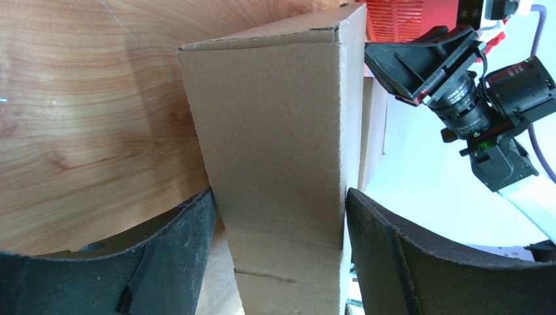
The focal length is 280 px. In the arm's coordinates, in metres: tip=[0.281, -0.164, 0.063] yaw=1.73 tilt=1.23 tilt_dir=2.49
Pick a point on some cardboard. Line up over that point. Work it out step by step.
Cardboard: at (273, 77)
Where the gripper would land: (192, 179)
Offset right in the image: about -0.038 m, after correcting for the viewing angle (in raw pixels, the point is right of the landing spot)
Offset up in the image: about 0.055 m
Image right, in the arm's axes = (cos(yaw), sin(yaw)) = (cos(1.73), sin(1.73)) = (-0.159, 0.987)
Image up, in the arm's axes = (-sin(yaw), cos(yaw)) = (-0.987, -0.159)
Move = offset right * image right + offset up * image up = -0.038 * (-0.159, 0.987) + 0.055 * (-0.987, -0.159) = (-0.048, -0.046) m
Target = tip + move = (0.281, -0.164) + (-0.048, -0.046) = (0.233, -0.210) m
Distance to move = sqrt((-0.048)^2 + (-0.046)^2) = 0.066 m
Lined up before moving (within 0.02 m)? 0.066 >= 0.02, so no
